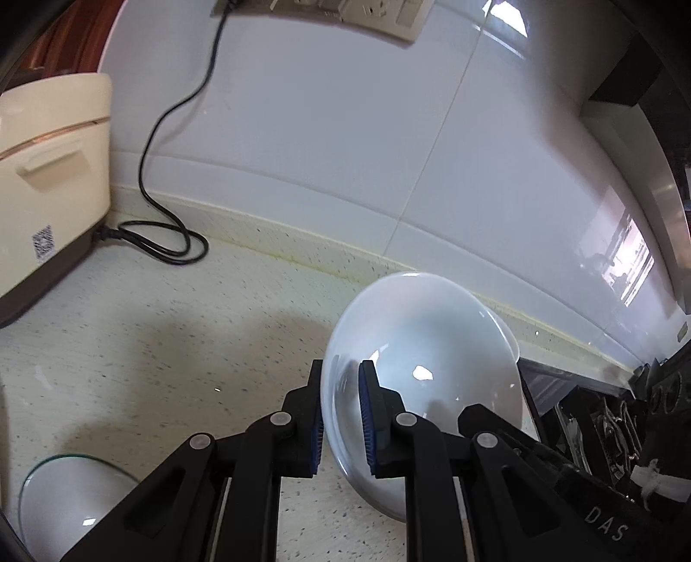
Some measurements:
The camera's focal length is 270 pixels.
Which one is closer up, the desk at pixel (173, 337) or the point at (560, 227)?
The desk at pixel (173, 337).
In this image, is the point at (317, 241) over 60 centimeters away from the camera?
No.
